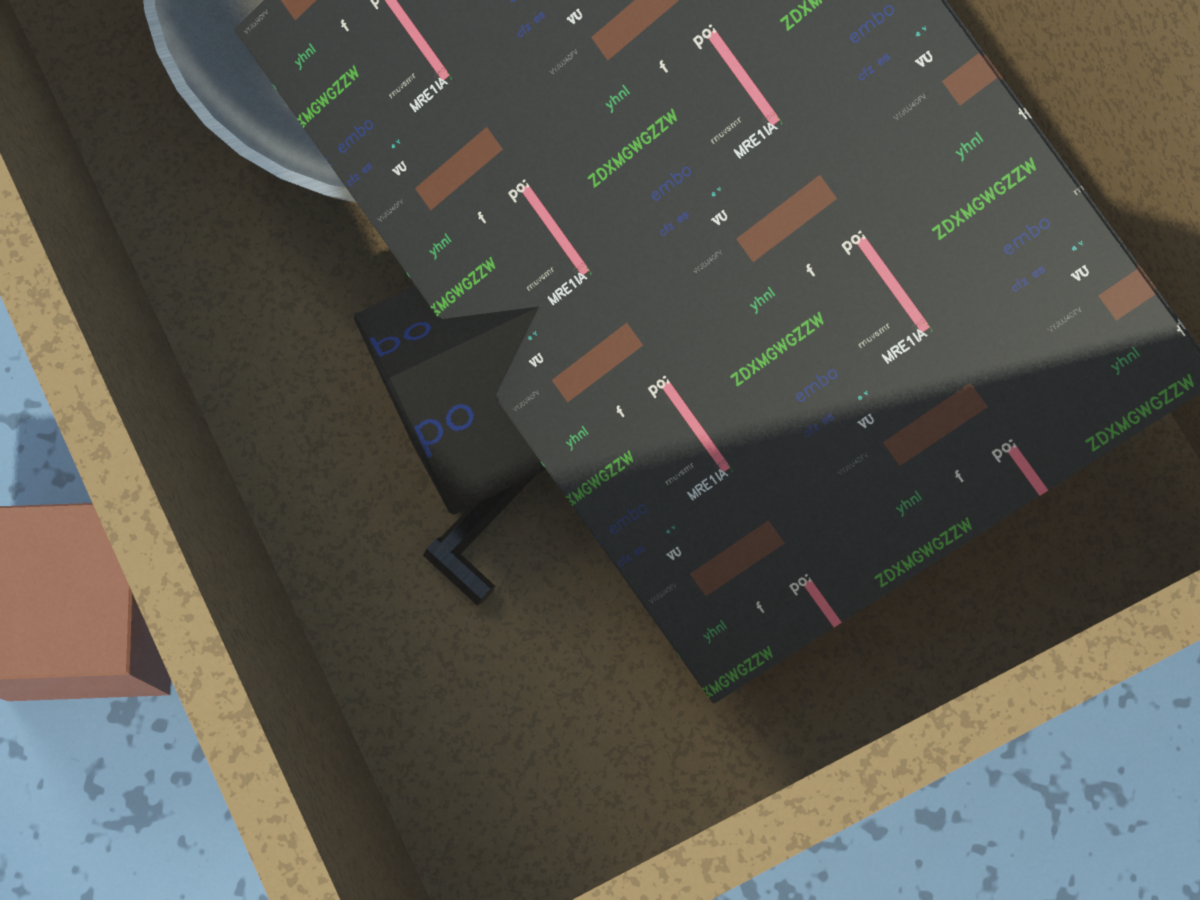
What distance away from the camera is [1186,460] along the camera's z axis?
47.2cm

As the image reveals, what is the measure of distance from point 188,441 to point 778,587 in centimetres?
14.4

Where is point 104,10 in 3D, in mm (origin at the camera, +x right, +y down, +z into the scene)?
(-146, -130, 506)

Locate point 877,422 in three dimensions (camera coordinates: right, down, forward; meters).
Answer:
(0.065, -0.006, 0.399)

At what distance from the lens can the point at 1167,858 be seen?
44.7 cm

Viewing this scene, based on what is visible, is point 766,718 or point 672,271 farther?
point 766,718

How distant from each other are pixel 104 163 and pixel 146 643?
0.15 meters

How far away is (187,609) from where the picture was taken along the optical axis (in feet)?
0.96

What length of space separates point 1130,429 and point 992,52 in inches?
5.61

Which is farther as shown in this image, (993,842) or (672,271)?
(993,842)

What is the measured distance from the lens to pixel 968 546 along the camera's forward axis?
0.47m

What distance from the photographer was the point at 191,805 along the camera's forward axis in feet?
1.47

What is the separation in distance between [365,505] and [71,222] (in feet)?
0.40

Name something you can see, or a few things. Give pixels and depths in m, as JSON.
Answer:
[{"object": "block", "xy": [69, 611], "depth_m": 0.419}]

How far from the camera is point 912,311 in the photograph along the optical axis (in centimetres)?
39.2

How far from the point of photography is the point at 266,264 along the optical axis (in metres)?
0.49

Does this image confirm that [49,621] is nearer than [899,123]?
No

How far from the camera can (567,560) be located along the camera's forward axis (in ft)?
1.52
